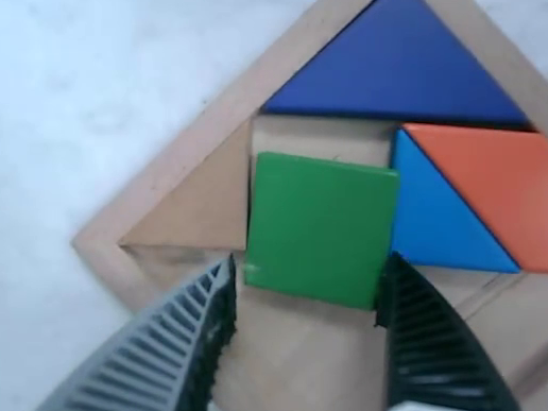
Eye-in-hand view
the surface at (465, 132) camera range ... 12 cm.
the surface at (82, 35) to the surface at (495, 21) dist ... 11 cm.
the surface at (69, 341) depth from viewpoint ... 14 cm.
Euclidean distance the surface at (405, 237) to the surface at (465, 132) ... 3 cm.
the surface at (304, 41) distance from the surface at (222, 143) ... 3 cm.
the surface at (304, 41) z distance from camera ... 12 cm.
